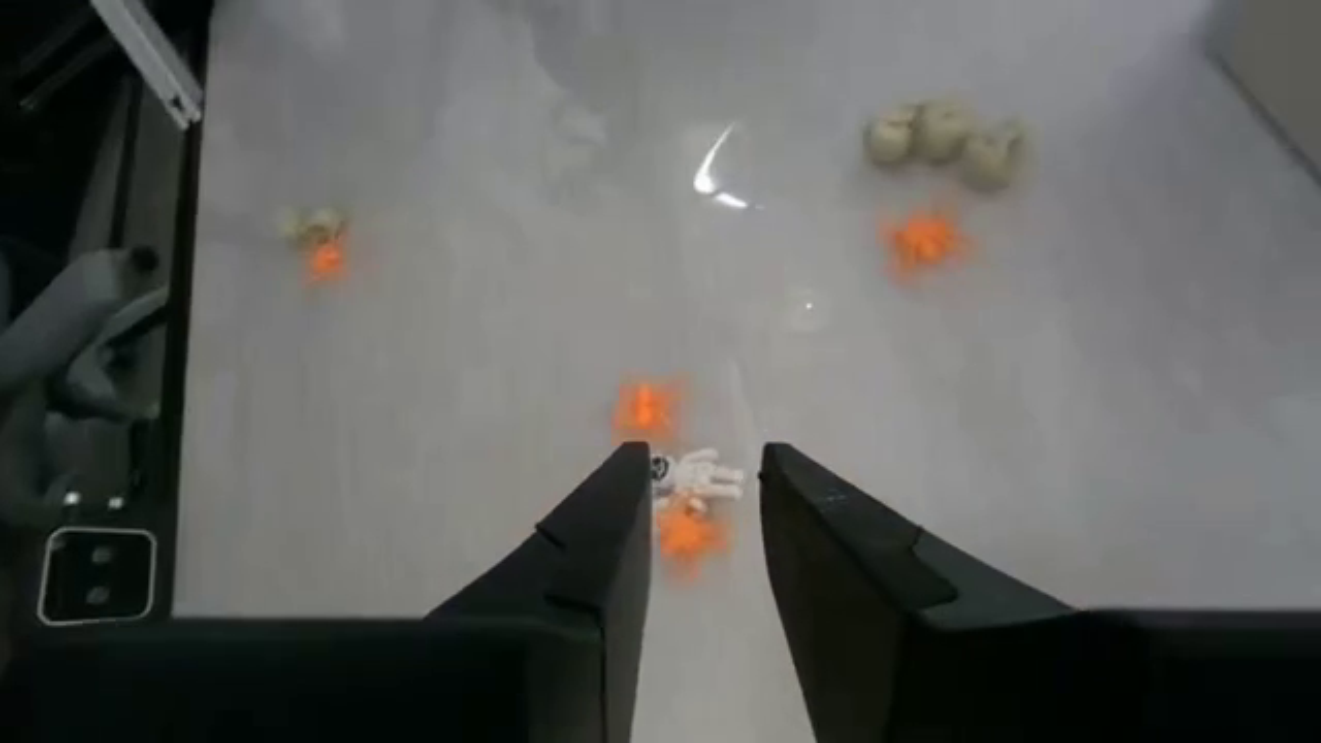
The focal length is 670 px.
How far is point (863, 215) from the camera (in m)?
0.235
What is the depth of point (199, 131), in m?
0.454
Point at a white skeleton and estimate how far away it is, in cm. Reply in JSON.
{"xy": [694, 477], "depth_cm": 22.4}
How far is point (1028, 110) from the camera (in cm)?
22.1
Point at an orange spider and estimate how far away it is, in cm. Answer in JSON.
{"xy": [929, 240], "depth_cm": 22.1}
